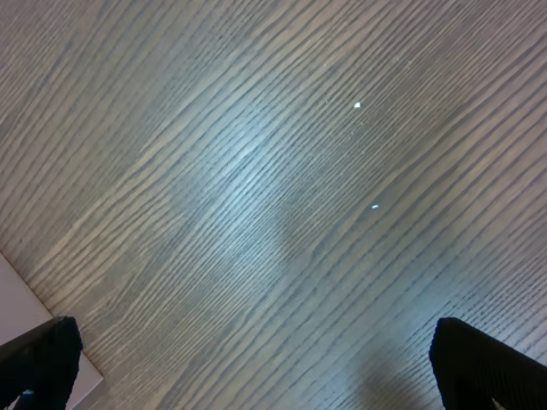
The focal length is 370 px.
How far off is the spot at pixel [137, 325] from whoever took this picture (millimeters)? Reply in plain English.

That's 327 mm.

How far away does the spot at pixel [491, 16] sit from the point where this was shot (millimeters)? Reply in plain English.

286 mm.

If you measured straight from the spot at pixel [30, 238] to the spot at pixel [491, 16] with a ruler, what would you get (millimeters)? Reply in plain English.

That's roughly 432 mm.

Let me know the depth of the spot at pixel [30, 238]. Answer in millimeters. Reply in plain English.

333 mm or so.

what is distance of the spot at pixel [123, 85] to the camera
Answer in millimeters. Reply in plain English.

Somewhere near 316 mm.

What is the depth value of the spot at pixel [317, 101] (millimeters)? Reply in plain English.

Its depth is about 301 mm.

